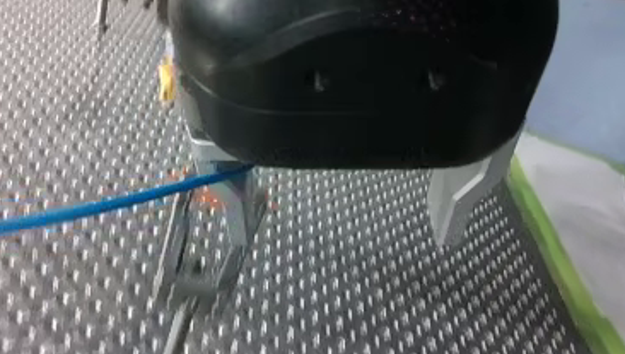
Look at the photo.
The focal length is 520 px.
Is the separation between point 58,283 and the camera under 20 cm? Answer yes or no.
No
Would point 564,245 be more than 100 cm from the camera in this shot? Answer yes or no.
No
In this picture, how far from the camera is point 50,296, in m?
Approximately 0.323 m
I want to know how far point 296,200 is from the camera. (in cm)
Approximately 50.1 cm
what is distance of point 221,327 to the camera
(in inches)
Approximately 13.8 in
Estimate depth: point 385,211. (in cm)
Approximately 54.3 cm
